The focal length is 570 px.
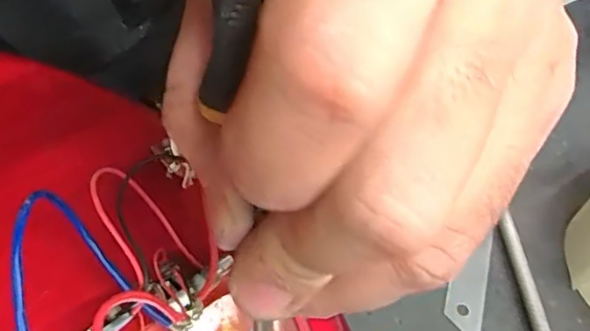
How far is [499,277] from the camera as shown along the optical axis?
29.3 cm

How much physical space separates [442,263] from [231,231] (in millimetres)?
46

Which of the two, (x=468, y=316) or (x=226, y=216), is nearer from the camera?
(x=226, y=216)

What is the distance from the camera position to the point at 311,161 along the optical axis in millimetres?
88

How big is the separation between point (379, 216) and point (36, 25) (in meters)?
0.369

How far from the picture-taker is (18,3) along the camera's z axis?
36.7 centimetres

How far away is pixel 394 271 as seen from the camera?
0.393 feet

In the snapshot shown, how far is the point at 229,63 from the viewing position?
0.367 ft

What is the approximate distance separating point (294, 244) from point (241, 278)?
0.023 m

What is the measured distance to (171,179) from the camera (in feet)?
0.770

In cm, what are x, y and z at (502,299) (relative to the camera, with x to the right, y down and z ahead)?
(10.2, 6.5, 28.7)

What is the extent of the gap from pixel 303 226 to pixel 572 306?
9.20 inches

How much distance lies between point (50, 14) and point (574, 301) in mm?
366

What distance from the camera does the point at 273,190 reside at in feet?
0.310

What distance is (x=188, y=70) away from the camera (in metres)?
0.131

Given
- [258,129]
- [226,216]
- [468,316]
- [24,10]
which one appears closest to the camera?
[258,129]

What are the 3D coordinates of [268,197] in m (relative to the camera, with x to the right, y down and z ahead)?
(-0.004, 0.005, 0.096)

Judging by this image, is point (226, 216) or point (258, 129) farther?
point (226, 216)

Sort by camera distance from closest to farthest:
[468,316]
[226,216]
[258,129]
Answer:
[258,129], [226,216], [468,316]

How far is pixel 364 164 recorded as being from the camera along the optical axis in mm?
91

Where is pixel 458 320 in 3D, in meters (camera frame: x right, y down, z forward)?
(0.077, 0.073, 0.279)

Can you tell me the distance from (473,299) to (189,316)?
0.497ft
